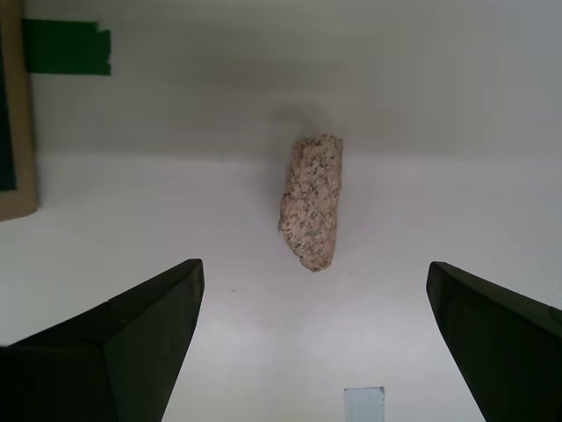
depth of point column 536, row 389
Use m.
Around 0.066 m.
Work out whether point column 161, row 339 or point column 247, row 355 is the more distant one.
Point column 247, row 355.
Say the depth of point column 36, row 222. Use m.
Around 0.181 m.
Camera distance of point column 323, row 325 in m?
Around 0.196 m.
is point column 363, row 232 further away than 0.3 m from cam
No.
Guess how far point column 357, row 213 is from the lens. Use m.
Around 0.188 m.
